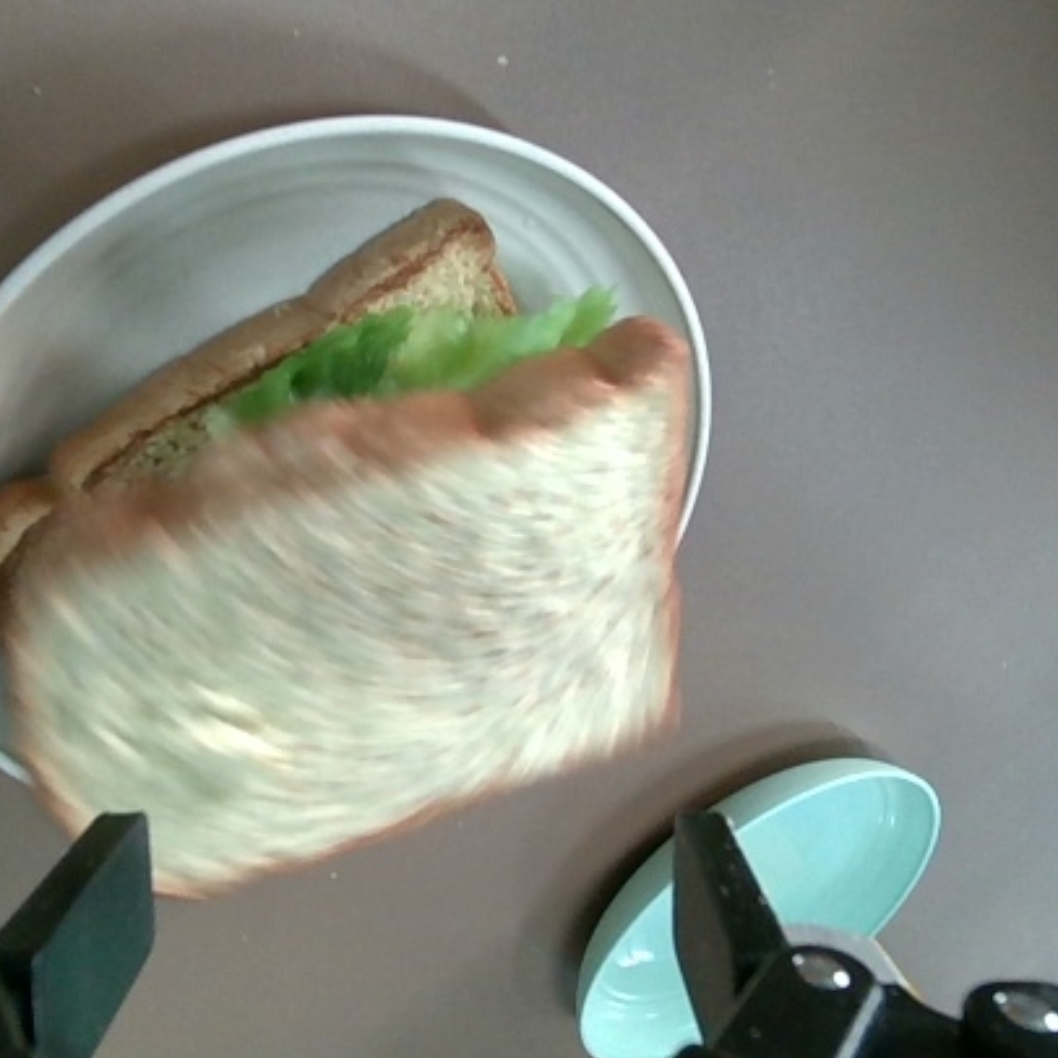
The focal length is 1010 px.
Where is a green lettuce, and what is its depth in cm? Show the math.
Pixel: (418, 347)
Opposite edges: (261, 376), (615, 314)
Apparent span = √((615 - 261)² + (376 - 314)²) = 359 px
Physical span ≈ 8.0 cm
Depth = focal length × physical span / apparent span = 1010 × 8.0 / 359 = 22.5 cm
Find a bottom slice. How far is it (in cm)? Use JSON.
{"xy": [389, 282], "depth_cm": 22.1}
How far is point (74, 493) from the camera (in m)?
0.213
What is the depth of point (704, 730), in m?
0.410
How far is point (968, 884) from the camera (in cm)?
63.8
